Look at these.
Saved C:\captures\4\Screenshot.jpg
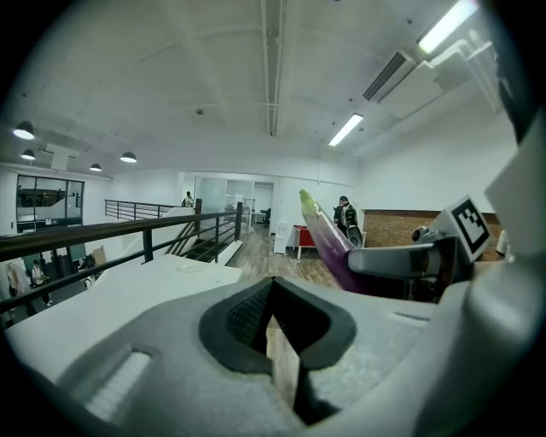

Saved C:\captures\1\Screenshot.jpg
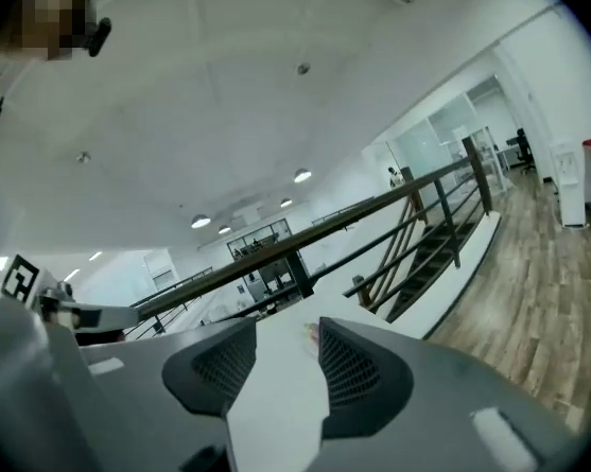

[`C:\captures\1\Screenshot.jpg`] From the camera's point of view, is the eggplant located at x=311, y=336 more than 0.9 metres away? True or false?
false
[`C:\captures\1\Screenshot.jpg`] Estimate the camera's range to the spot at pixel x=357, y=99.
Looks like 2.81 metres.
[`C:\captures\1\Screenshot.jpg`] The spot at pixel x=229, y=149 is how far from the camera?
3.57 metres, roughly.
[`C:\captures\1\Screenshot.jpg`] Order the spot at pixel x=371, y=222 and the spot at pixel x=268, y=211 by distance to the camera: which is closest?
The spot at pixel x=371, y=222 is closest.
